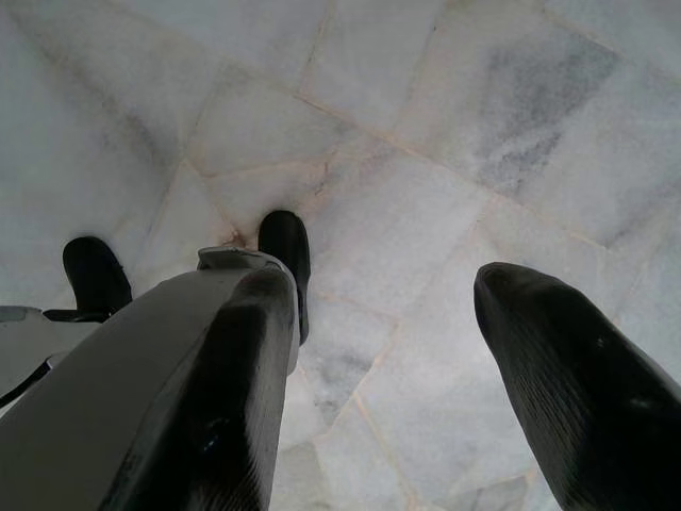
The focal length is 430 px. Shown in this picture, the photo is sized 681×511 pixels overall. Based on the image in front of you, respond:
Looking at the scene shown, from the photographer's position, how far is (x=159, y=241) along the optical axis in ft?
2.067

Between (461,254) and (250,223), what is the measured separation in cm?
31.6

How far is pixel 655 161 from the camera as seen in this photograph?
640 mm

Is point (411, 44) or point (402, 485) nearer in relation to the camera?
point (411, 44)

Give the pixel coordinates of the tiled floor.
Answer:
[426,127]

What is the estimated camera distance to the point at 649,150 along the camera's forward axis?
2.092 feet

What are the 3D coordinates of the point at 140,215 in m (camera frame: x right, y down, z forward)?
(-0.293, -0.052, 0.626)

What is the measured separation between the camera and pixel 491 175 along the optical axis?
0.633 meters

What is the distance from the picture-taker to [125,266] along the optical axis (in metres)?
0.633

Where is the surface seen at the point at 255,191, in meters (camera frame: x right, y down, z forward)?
(-0.125, -0.087, 0.625)

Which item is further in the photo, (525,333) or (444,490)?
(444,490)

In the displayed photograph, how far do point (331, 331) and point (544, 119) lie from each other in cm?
44.2

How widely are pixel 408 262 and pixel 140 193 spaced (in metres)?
0.403

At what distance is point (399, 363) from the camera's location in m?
0.662

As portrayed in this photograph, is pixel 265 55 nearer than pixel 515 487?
Yes

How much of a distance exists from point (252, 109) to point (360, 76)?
16.0 centimetres

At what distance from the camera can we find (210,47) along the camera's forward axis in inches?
23.71

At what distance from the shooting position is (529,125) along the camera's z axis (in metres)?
0.627
